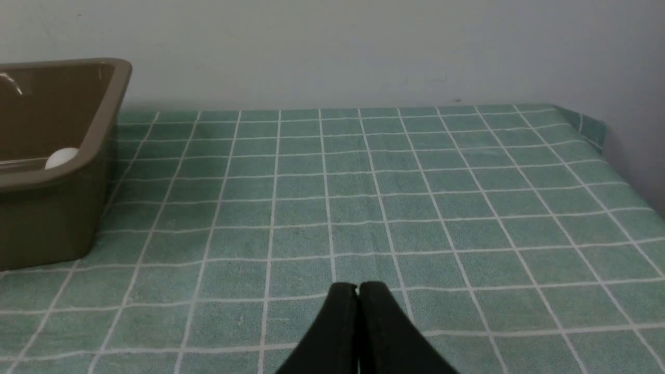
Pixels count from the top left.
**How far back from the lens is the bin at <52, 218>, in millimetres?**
Somewhere near 329 mm.

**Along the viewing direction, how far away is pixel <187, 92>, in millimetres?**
Roughly 566 mm from the viewpoint.

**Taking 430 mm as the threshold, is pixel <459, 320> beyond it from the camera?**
no

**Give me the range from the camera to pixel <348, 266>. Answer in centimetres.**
It's about 35.3 cm away.

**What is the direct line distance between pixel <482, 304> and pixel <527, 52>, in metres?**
Looks like 0.350 m.

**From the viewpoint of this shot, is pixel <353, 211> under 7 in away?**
no

